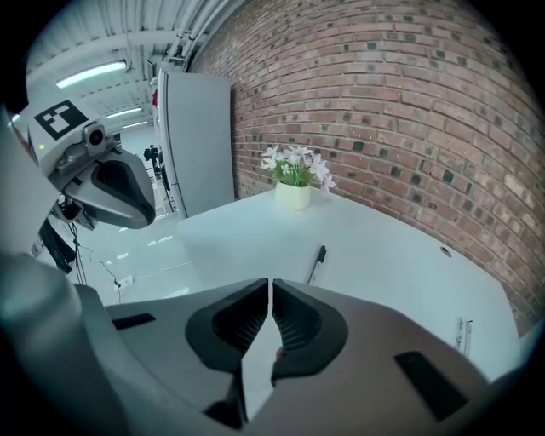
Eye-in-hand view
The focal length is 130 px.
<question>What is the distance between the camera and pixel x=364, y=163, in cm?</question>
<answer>45.5</answer>
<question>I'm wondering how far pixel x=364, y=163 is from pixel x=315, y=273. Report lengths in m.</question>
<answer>0.514</answer>
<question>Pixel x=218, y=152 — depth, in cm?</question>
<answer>99.6</answer>
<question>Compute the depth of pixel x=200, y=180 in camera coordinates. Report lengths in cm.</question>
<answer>99.2</answer>
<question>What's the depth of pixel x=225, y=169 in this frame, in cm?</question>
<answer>110.9</answer>
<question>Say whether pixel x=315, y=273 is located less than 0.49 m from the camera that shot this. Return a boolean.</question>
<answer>true</answer>
